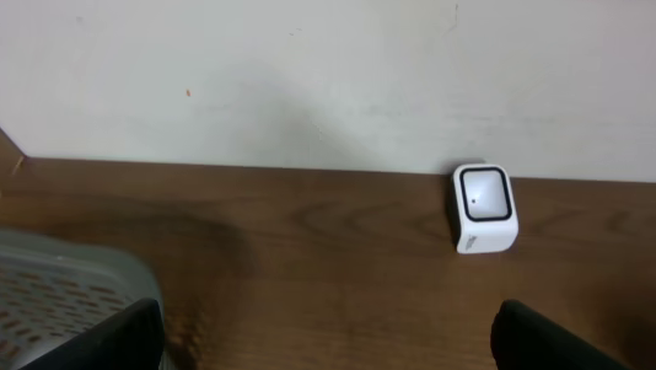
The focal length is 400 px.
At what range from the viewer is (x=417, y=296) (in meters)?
0.600

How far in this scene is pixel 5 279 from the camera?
0.370m

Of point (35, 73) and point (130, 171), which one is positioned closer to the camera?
point (35, 73)

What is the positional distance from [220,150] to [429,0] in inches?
16.66

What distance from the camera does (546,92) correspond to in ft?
1.851

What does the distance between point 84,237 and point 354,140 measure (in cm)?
47.5

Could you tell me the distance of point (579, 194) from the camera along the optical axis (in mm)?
715

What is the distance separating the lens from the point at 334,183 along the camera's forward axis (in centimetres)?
71.6

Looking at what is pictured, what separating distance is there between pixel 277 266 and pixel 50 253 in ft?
1.154

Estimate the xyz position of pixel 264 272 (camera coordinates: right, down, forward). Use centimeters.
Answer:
(-9.8, 13.4, 61.7)

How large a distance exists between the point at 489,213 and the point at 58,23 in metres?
0.656

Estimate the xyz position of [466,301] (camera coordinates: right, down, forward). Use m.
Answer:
(0.205, 0.173, 0.596)

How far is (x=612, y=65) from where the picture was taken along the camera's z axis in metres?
0.521

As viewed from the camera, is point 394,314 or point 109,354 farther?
point 394,314

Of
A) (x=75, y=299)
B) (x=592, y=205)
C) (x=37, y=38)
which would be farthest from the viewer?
(x=592, y=205)

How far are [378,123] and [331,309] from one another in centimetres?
29.2

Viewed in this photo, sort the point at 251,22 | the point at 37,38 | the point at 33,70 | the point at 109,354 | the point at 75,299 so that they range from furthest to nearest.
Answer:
the point at 33,70 → the point at 37,38 → the point at 251,22 → the point at 75,299 → the point at 109,354

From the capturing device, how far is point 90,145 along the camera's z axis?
28.07 inches

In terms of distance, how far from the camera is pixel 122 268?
1.014 feet

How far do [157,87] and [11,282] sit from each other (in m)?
0.329

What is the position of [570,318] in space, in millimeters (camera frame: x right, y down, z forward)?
(355, 196, 586)

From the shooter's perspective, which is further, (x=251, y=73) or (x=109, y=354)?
(x=251, y=73)

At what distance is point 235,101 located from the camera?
60.8cm
